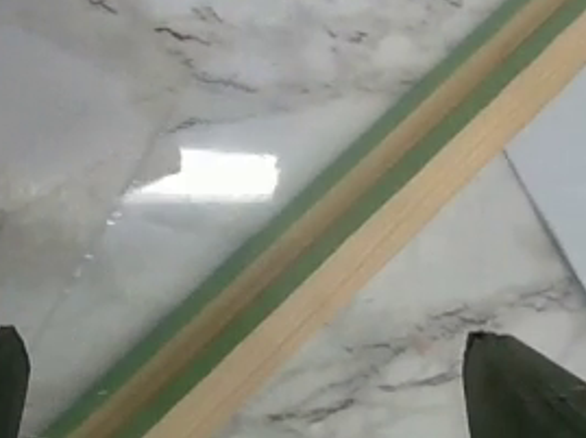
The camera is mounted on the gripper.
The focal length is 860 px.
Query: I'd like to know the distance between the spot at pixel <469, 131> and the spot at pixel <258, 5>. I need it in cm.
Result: About 6.4cm
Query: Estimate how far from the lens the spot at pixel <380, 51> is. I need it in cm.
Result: About 22.0cm
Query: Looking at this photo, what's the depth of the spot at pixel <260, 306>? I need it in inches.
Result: About 8.2in
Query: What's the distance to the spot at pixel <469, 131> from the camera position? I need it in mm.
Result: About 220mm
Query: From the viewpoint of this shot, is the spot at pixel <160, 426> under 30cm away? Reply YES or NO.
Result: YES
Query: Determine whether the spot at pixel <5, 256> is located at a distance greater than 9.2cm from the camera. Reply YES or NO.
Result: YES
